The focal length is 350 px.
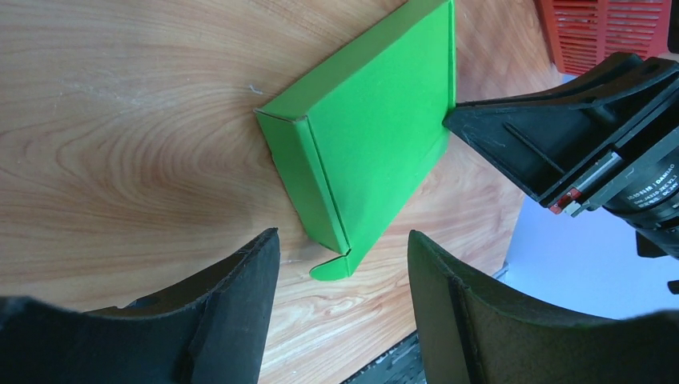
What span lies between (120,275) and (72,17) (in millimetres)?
79

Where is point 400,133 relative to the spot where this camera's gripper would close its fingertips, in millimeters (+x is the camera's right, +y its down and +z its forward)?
(31, -50, 34)

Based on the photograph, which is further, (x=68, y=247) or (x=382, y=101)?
(x=382, y=101)

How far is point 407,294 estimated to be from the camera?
328mm

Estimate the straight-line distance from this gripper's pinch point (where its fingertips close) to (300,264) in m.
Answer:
0.05

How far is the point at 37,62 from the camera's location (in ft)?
0.28

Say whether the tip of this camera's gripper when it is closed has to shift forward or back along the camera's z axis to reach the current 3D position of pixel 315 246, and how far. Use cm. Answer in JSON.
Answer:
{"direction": "forward", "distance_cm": 4.7}

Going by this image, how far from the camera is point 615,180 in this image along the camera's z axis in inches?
7.83

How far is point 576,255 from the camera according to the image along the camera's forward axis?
26.36 inches

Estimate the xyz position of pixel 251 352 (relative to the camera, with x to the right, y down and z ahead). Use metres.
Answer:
(-0.029, 0.048, 0.104)

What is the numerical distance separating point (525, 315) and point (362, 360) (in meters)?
0.26

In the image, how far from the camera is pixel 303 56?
15.1cm

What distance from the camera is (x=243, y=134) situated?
0.456 ft

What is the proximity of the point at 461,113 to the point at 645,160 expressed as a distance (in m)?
0.10

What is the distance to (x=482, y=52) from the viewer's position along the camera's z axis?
1.003ft

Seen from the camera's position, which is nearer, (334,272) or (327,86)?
(327,86)

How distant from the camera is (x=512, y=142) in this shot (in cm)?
22.1

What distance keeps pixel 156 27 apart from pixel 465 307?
0.384 feet

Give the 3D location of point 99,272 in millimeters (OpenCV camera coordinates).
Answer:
(-80, 25, 111)

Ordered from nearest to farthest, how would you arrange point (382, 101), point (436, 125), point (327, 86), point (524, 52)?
point (327, 86) → point (382, 101) → point (436, 125) → point (524, 52)

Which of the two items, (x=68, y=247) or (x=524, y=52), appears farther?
(x=524, y=52)

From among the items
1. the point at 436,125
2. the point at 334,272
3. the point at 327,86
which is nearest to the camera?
the point at 327,86

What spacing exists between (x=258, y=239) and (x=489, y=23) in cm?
28.8

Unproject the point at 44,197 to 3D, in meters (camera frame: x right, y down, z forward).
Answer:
(-0.083, 0.001, 0.094)

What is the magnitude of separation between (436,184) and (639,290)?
56.8 cm

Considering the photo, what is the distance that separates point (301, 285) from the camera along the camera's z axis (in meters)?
0.20

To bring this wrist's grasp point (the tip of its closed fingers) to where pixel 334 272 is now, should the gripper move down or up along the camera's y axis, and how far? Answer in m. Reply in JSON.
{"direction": "down", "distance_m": 0.025}
